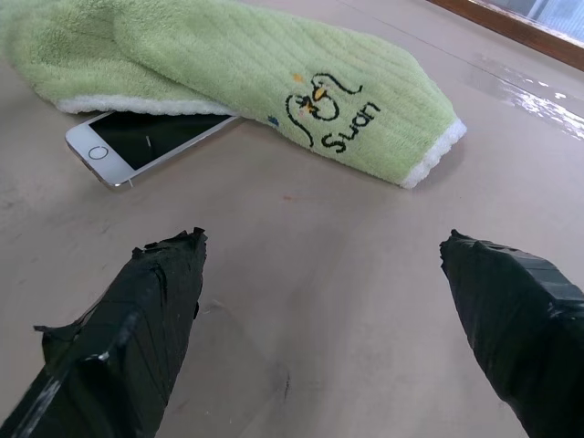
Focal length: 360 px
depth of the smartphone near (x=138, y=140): 20.8 centimeters
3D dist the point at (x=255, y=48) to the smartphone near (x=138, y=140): 8.6 centimeters
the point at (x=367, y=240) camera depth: 18.0 centimeters
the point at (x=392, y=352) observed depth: 14.8 centimeters
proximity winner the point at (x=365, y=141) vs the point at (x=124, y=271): the point at (x=124, y=271)
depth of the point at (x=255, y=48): 20.4 centimeters
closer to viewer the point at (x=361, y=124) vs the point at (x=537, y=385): the point at (x=537, y=385)
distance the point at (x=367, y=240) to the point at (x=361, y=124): 6.7 centimeters
